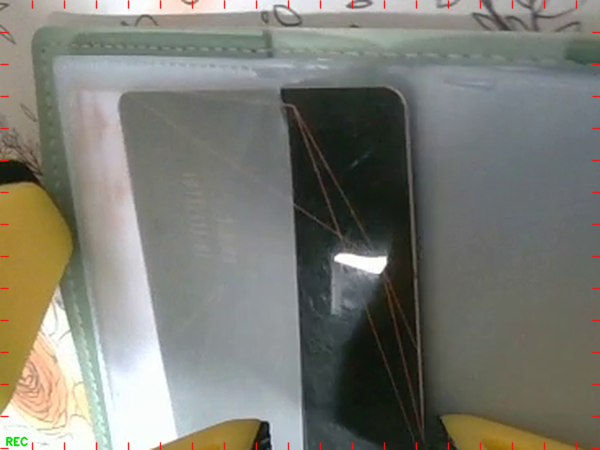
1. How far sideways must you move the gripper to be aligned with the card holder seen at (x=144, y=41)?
Left by 0.036 m.
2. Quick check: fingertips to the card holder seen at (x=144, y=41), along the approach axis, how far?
Approx. 0.045 m.
